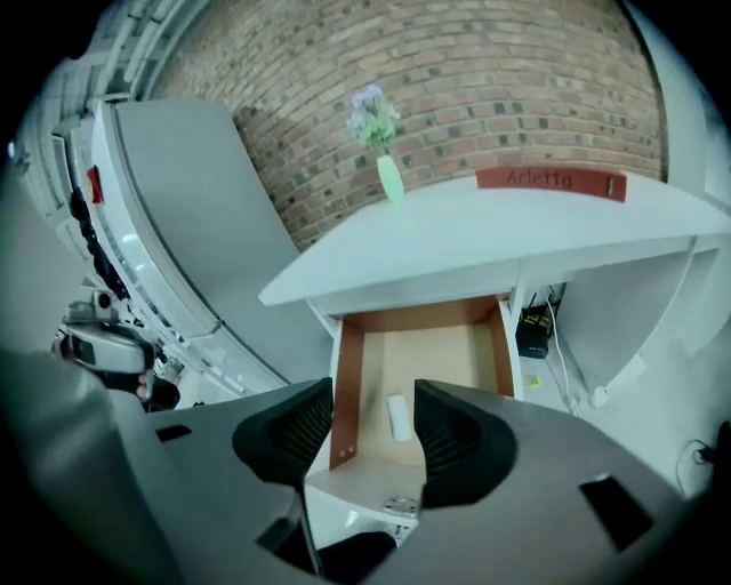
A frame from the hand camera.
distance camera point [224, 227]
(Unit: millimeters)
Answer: Roughly 489 mm from the viewpoint.
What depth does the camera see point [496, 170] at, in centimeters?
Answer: Roughly 24.2 cm.
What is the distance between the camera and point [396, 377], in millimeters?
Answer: It's roughly 354 mm from the lens.
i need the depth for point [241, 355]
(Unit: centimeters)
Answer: I'd say 50.2 cm.
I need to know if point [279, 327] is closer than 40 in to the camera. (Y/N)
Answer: Y
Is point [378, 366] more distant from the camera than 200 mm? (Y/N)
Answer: Y
